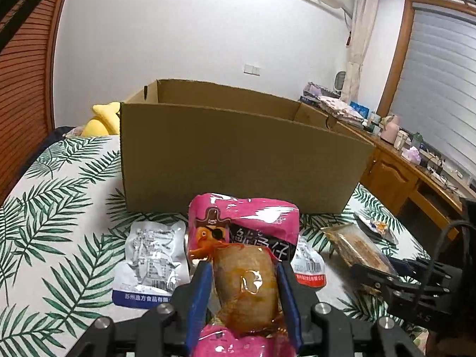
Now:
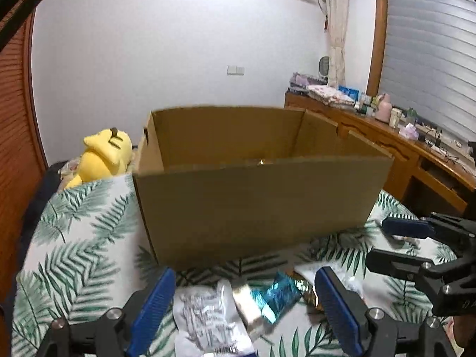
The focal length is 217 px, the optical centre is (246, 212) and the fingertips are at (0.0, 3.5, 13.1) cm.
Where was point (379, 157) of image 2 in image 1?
[359, 140]
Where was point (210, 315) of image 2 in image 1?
[156, 248]
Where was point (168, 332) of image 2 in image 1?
[116, 261]
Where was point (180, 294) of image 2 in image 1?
[137, 228]
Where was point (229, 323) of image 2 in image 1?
[173, 261]
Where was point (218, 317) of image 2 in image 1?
[164, 251]
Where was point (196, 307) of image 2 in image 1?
[146, 238]
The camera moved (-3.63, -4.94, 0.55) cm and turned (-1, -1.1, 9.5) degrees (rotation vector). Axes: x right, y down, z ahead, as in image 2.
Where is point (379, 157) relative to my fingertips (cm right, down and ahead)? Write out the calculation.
In image 1: (359, 140)
Lens distortion: too large to triangulate
Estimated depth ≈ 22.2 cm
Right of the camera ≈ 16.1 cm
Down from the camera ≈ -6.6 cm
From the fingertips = (right, down, depth) - fingertips = (16.1, -6.6, 22.2) - (0.0, 3.5, 13.1) = (16.1, -10.1, 9.1) cm
Between the fingers? no
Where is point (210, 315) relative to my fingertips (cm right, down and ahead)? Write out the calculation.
In image 1: (156, 248)
Lens distortion: too large to triangulate
Estimated depth ≈ 16.9 cm
Right of the camera ≈ -3.1 cm
Down from the camera ≈ 8.9 cm
From the fingertips = (right, down, depth) - fingertips = (-3.1, 8.9, 16.9) - (0.0, 3.5, 13.1) = (-3.1, 5.4, 3.8) cm
Between the fingers? no
